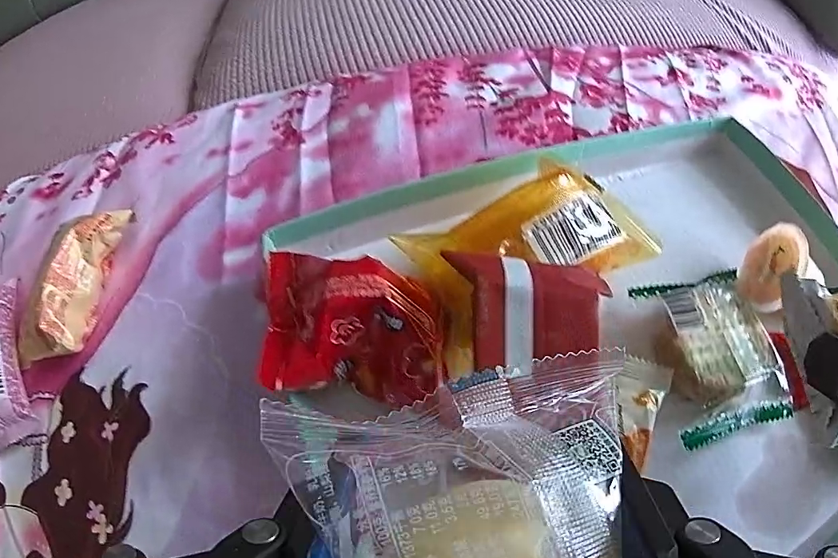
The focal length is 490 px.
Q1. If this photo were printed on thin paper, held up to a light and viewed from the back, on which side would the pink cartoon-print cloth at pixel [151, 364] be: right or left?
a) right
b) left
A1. a)

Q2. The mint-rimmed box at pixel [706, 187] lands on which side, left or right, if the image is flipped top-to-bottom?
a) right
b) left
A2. a)

